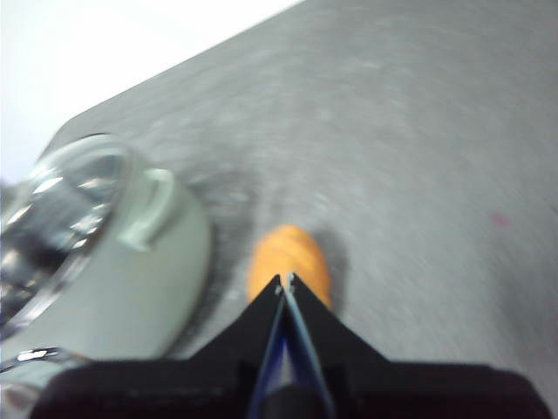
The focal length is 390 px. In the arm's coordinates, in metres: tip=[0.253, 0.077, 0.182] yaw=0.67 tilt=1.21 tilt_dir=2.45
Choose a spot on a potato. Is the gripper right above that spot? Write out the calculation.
Potato: pixel (288, 259)
Going straight down, the gripper lands: below the picture
Error right in the picture ≈ -0.057 m
Error up in the picture ≈ 0.108 m
Picture right, in the arm's axes = (cos(yaw), sin(yaw)) = (cos(0.67), sin(0.67)) = (0.784, 0.621)
Picture up, in the arm's axes = (-sin(yaw), cos(yaw)) = (-0.621, 0.784)
Move = error right × picture right + error up × picture up = -0.057 × (0.784, 0.621) + 0.108 × (-0.621, 0.784) = (-0.112, 0.049) m
New position = tip + move = (0.253, 0.077) + (-0.112, 0.049) = (0.141, 0.126) m
Length of the move = √((-0.112)² + 0.049²) = 0.122 m
Lined up (within 0.02 m)? 0.122 ≥ 0.02, so no
